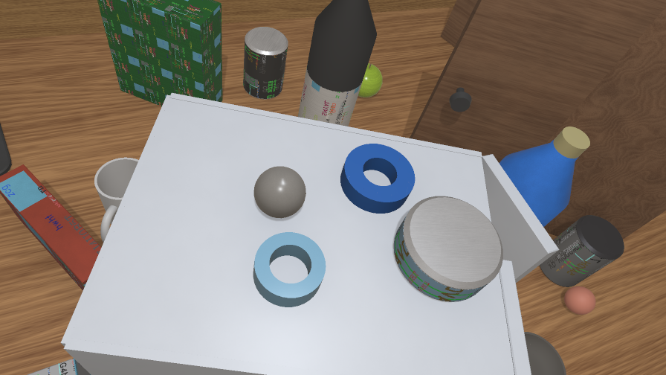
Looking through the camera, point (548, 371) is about 63 cm away.
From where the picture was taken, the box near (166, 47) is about 67 cm away.
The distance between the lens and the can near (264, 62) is 76 cm.
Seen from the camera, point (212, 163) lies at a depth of 40 cm.
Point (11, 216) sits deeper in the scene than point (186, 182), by 24 cm.
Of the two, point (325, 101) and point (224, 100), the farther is point (224, 100).
